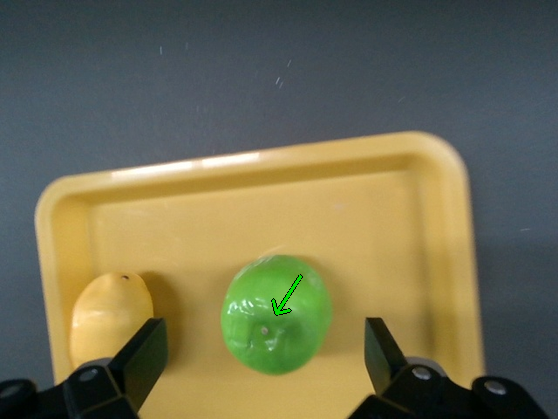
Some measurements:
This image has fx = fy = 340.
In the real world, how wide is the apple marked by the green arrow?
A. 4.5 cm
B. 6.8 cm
B
